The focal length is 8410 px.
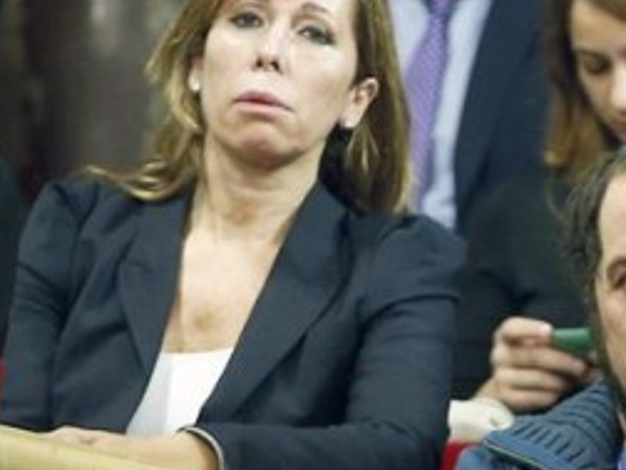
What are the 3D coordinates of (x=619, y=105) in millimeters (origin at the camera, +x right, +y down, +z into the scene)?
(483, -203, 13237)

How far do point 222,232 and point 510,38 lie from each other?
9.71 ft

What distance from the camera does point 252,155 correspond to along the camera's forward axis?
12013 mm

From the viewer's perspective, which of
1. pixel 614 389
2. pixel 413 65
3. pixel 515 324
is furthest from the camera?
pixel 413 65

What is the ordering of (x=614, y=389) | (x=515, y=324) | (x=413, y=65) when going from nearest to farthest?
(x=614, y=389)
(x=515, y=324)
(x=413, y=65)

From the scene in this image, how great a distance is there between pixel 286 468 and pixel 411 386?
1.59ft

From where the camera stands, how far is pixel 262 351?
11574 mm

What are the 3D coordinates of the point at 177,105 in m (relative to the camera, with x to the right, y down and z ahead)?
(-0.20, -0.19, 12.27)

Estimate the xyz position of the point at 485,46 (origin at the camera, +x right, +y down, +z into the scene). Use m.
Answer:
(0.31, -0.34, 14.95)

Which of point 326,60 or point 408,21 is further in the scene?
point 408,21

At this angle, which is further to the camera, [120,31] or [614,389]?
[120,31]

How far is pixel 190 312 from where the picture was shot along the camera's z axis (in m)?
11.9

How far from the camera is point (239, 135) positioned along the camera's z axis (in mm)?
11998

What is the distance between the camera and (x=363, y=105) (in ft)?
40.1

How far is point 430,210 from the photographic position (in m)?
14.9

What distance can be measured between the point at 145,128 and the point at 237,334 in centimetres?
458

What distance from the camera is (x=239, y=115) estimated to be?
12.0m

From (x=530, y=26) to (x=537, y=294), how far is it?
1.60 meters

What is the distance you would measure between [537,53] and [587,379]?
245 cm

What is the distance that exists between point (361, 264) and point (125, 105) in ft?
15.2

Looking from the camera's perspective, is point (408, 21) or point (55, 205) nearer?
point (55, 205)

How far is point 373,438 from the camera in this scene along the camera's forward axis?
1118 cm

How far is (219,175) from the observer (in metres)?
12.1
